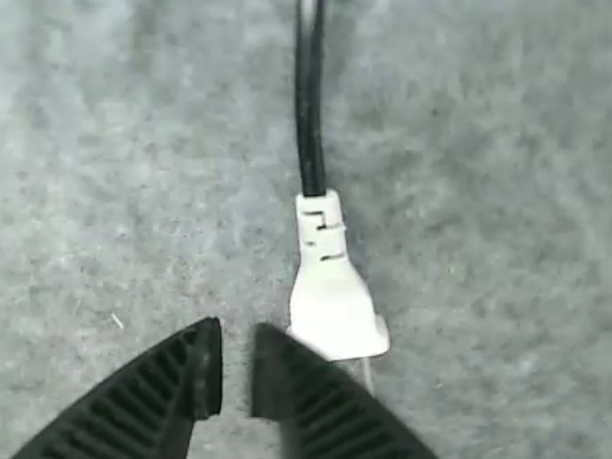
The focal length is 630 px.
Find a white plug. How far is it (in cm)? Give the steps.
Position in the image: (334, 319)
Endpoints: (297, 219), (348, 359)
Span in the image = √((348 − 297)² + (359 − 219)²) = 149 px
Real span ≈ 3.5 cm
Depth = focal length × real span ÷ span in the image = 630 × 3.5 ÷ 149 = 14.8 cm
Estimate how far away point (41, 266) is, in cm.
15.0
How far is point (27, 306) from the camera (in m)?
0.155
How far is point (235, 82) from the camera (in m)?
0.131
